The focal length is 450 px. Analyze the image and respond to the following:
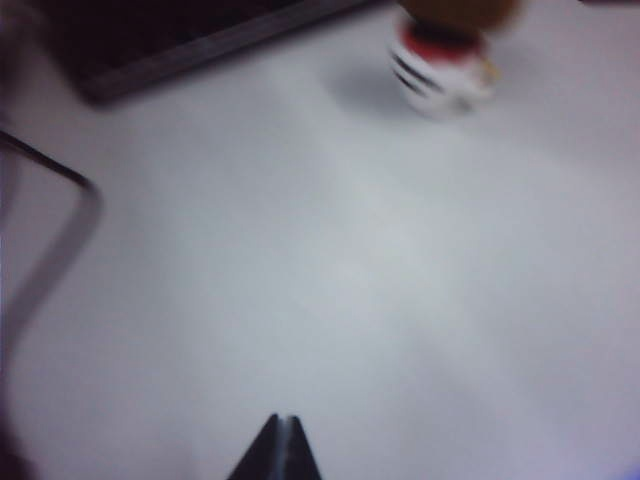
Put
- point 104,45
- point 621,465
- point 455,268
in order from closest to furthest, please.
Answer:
point 621,465
point 455,268
point 104,45

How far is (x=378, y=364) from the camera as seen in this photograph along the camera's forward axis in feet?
0.644

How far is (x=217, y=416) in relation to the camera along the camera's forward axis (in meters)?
0.184

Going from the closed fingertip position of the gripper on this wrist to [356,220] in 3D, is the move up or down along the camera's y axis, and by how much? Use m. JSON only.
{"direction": "up", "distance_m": 0.049}

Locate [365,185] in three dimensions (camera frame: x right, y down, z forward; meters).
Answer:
(0.021, -0.032, 0.259)

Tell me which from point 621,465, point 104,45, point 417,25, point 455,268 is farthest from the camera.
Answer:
point 104,45

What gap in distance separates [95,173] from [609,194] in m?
0.293

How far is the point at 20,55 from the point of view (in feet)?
1.075

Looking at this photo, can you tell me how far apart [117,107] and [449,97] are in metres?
0.215

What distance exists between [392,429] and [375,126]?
0.607ft

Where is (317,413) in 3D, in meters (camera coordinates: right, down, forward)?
(-0.004, 0.070, 0.184)

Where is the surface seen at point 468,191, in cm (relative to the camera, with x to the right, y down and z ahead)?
(7.9, -2.8, 25.7)

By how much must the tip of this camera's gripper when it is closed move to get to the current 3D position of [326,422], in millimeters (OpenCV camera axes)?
(8, 35, 88)

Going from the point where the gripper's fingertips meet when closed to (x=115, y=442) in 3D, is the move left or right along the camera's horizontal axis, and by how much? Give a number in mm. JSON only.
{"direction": "left", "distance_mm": 74}

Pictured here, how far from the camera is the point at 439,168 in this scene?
0.879ft

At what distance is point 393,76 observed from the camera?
32.3 centimetres

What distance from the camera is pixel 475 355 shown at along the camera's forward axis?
19.8 centimetres

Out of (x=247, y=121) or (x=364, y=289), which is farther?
(x=247, y=121)

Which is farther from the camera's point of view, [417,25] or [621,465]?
[417,25]

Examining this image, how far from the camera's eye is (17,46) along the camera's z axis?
0.330 meters

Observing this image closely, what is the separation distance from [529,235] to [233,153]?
17.4 centimetres

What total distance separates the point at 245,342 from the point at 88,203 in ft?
0.413

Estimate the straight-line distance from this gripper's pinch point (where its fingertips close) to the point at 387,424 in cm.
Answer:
9.9

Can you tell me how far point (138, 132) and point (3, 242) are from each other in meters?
0.099

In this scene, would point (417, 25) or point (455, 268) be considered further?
point (417, 25)

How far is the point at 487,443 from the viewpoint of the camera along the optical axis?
0.581ft

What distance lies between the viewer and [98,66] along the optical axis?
0.932 ft
